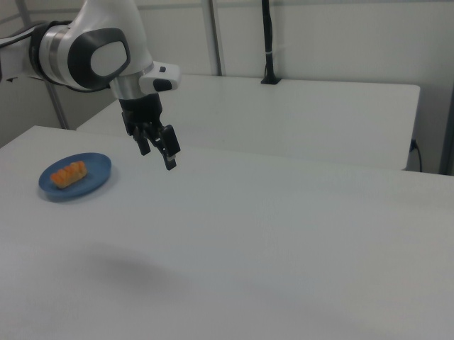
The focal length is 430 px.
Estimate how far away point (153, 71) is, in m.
0.77
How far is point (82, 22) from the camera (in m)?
0.67
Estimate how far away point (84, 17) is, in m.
0.67
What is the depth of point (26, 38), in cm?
69.3
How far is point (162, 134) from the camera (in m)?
0.81
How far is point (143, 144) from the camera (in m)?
0.93
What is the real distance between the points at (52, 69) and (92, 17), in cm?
10.3
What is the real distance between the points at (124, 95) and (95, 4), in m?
0.16
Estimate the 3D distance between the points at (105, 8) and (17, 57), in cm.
16.1
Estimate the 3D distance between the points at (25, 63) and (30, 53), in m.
0.02
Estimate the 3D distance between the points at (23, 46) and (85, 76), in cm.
12.6
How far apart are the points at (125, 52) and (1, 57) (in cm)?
18.6
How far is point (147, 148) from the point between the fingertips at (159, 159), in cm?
4.5
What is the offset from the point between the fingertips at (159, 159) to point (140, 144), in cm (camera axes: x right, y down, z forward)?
-4.2, -3.2, 0.6
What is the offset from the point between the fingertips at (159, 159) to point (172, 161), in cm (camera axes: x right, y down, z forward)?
3.5, 0.4, -4.9
